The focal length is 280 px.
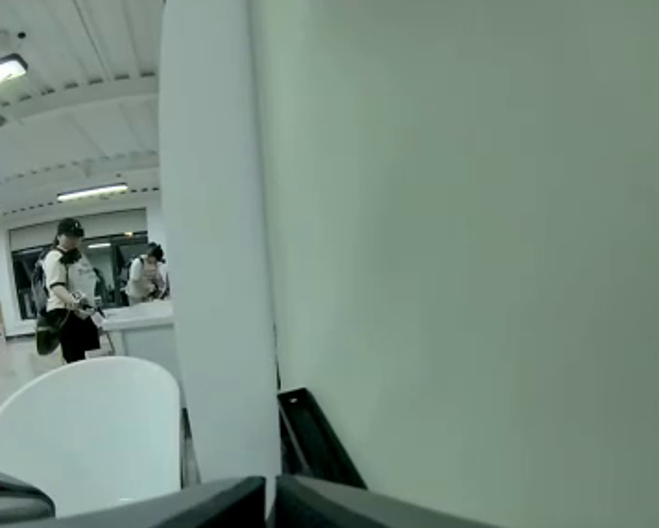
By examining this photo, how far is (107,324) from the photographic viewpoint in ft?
3.899

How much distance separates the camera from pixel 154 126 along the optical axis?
285.7 centimetres

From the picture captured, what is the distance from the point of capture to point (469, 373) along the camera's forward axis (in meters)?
0.134

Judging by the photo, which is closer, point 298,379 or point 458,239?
point 458,239

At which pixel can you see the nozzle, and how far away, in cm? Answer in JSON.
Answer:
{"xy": [318, 438], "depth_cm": 28.4}

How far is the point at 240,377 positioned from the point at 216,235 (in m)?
0.289

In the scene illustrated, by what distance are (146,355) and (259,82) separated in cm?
143.7

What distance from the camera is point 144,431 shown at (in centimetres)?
72.3

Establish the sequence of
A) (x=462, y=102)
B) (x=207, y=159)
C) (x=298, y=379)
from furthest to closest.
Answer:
(x=207, y=159)
(x=298, y=379)
(x=462, y=102)

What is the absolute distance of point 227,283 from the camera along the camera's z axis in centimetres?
50.8

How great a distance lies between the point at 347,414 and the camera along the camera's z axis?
0.254 m

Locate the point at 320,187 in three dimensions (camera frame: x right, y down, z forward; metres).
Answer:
(-0.008, -0.079, 0.296)

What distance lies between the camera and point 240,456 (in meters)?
0.501

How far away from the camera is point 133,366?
89.1 cm

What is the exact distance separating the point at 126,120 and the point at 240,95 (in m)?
3.151

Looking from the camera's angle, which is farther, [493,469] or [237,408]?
[237,408]

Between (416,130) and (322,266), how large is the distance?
171 millimetres

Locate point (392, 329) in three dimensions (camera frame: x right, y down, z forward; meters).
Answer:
(0.045, 0.045, 0.195)
